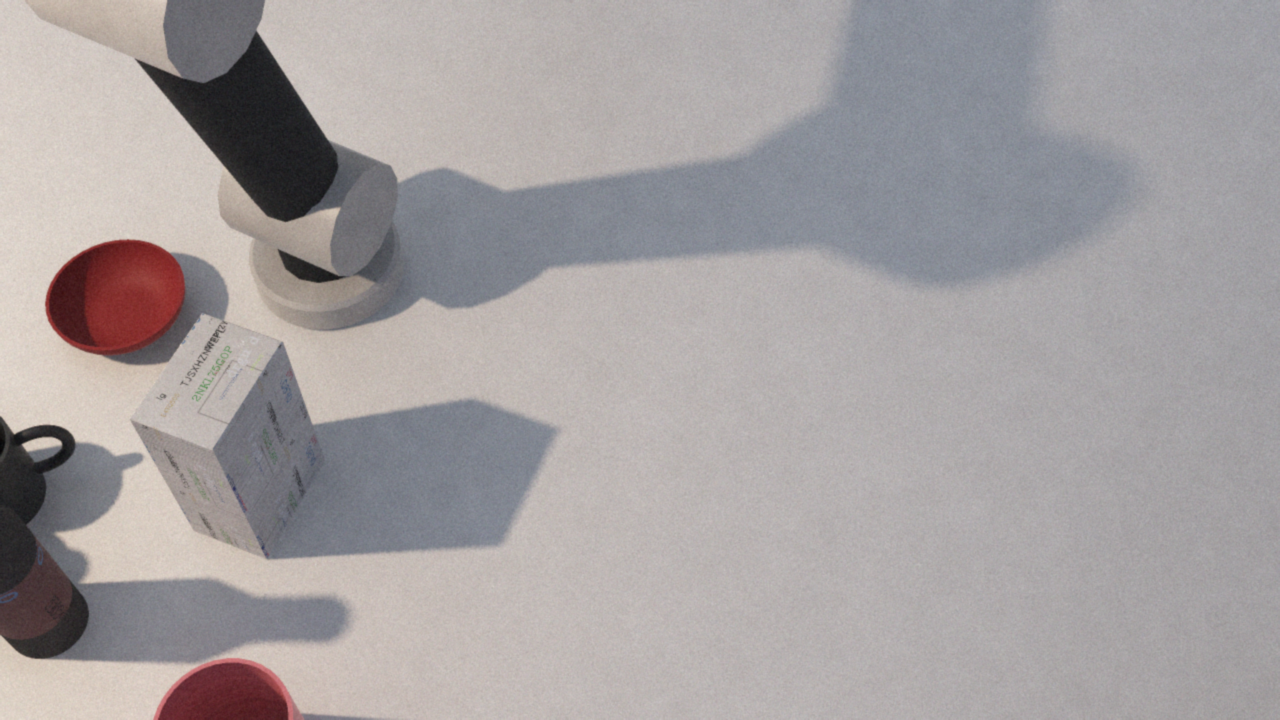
At what distance from the camera does the mug seen at (25, 471) appear? [centimeters] Return JSON. Answer: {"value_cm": 106.8}
150 cm — is the box seen at (231, 434) closer than that to the camera? Return JSON. Answer: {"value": true}
How much distance separates the camera from pixel (634, 420)? [centimeters] Return JSON. Answer: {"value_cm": 115.6}
How far back from the lens is the bowl seen at (116, 297)? [centimeters] Return JSON. Answer: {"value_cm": 120.6}
